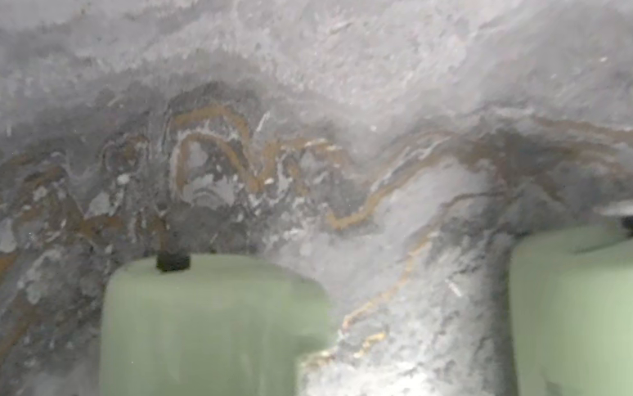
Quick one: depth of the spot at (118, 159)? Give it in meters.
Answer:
It's 0.108 m away.
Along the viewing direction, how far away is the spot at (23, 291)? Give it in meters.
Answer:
0.104 m, roughly.
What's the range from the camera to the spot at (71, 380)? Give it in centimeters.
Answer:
I'd estimate 10.9 cm.
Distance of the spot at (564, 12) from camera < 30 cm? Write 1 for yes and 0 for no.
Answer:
1
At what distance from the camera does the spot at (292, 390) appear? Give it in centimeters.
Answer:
9.7 cm, roughly.
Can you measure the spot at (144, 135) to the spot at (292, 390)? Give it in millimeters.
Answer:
About 54 mm, straight-line.
